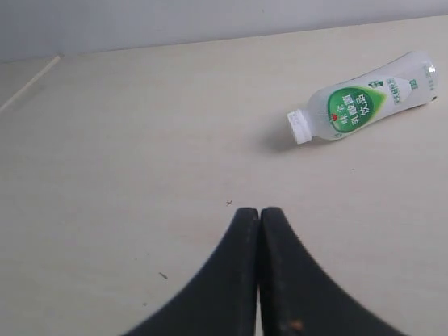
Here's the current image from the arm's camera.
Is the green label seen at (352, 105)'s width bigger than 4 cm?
Yes
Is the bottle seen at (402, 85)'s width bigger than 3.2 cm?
Yes
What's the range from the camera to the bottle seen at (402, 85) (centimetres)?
45.1
